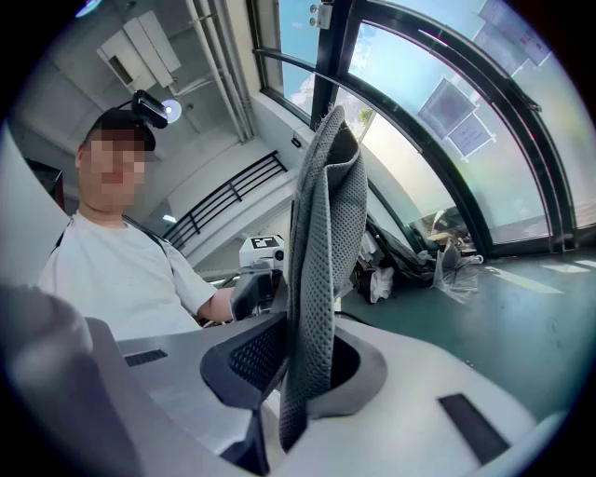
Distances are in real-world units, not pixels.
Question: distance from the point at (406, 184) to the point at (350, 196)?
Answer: 1.77 meters.

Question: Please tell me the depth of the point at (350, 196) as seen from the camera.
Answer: 0.10 meters.

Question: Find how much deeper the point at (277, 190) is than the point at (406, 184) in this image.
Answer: 1.31 meters.

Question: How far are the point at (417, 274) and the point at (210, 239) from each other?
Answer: 3.13 meters.

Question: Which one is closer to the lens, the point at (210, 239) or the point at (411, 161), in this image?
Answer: The point at (411, 161).

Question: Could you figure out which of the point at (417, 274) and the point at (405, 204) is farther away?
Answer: The point at (405, 204).

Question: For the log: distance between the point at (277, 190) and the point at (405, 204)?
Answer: 2.13 meters.

